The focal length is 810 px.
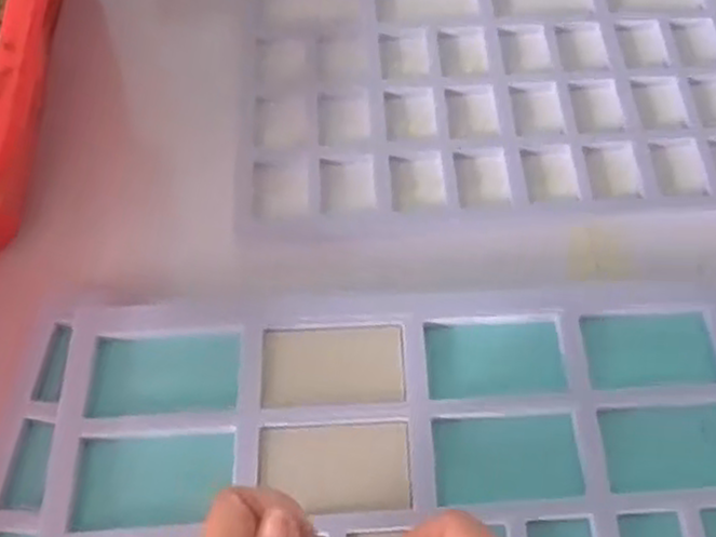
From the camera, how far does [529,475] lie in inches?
19.06

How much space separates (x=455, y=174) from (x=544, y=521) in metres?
0.268

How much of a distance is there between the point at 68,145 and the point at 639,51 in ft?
1.542

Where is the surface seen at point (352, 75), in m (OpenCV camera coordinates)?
(-0.003, -0.159, 0.664)

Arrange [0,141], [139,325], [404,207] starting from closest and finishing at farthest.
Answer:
[0,141] < [139,325] < [404,207]

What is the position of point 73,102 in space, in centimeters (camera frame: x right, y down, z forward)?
(-22.1, -13.2, 66.3)

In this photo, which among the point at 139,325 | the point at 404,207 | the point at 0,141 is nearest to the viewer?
the point at 0,141

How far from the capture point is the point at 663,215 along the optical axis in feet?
1.945

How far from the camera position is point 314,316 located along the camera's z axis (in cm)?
54.2

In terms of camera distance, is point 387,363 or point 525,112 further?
point 525,112

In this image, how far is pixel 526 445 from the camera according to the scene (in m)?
0.491

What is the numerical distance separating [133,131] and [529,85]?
31.7 centimetres

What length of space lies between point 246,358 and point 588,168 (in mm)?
299

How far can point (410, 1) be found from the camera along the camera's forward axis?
70.0 cm

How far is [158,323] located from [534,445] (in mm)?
252

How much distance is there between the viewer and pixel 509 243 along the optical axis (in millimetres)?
581

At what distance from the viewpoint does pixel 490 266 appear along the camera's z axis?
56.9 centimetres

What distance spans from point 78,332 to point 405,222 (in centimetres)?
23.1

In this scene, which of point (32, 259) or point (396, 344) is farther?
point (32, 259)

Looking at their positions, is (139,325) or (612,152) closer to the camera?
(139,325)

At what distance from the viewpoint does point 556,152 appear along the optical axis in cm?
62.2

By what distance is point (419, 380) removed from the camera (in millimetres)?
510

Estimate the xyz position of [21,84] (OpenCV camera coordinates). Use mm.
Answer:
(-199, -111, 506)
